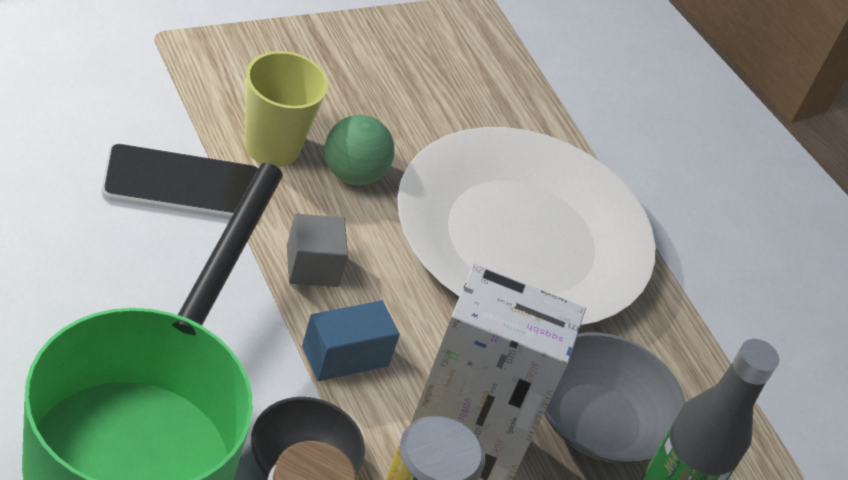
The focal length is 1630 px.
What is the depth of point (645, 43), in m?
1.807
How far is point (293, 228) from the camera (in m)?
1.452
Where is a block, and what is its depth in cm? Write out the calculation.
Position in the image: (350, 340)
Opposite edges: (303, 350), (397, 330)
Apparent size = sqrt((397 - 303)**2 + (350 - 330)**2) = 96 px
Physical size ~ 8.3 cm
Depth = focal length * physical size / apparent size = 1630 * 8.3 / 96 = 140.9 cm
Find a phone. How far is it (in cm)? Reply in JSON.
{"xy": [175, 180], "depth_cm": 149.6}
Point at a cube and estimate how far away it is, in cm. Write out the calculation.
Position in the image: (317, 250)
Opposite edges: (315, 284), (319, 215)
Apparent size = sqrt((319 - 315)**2 + (284 - 215)**2) = 69 px
Physical size ~ 6.2 cm
Depth = focal length * physical size / apparent size = 1630 * 6.2 / 69 = 146.5 cm
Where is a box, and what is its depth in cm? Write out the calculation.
Position in the image: (501, 364)
Opposite edges: (437, 355), (549, 400)
Apparent size = sqrt((549 - 437)**2 + (400 - 355)**2) = 121 px
Physical size ~ 9.4 cm
Depth = focal length * physical size / apparent size = 1630 * 9.4 / 121 = 126.6 cm
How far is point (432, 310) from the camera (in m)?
1.473
